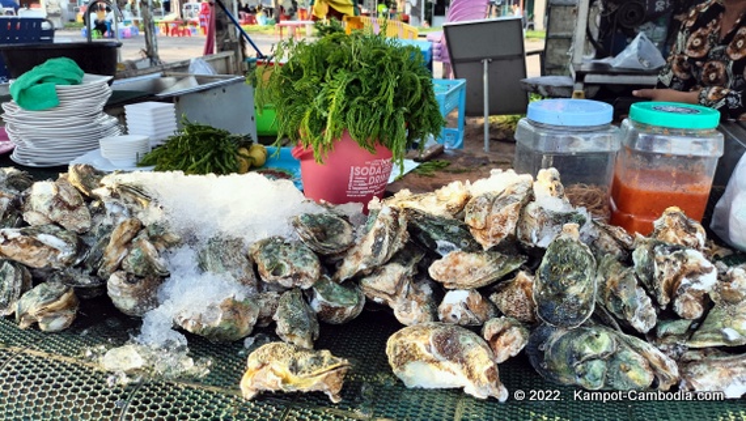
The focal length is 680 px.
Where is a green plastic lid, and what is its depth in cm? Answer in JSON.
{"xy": [674, 115], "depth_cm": 81.9}
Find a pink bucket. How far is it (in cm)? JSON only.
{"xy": [346, 173], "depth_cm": 88.8}
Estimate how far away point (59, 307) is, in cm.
70.8
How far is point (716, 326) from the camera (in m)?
0.63
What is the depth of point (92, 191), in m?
0.80
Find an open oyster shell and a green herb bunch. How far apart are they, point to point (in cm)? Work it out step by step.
Open oyster shell: pixel (445, 360), depth: about 62.2 cm
Green herb bunch: pixel (350, 93), depth: about 83.5 cm
Offset in the image plane: about 29.6 cm
Depth offset = 83.5 - 62.2 = 21.3 cm
Total distance = sqrt(offset in the image plane^2 + depth offset^2) = sqrt(29.6^2 + 21.3^2) = 36.5 cm
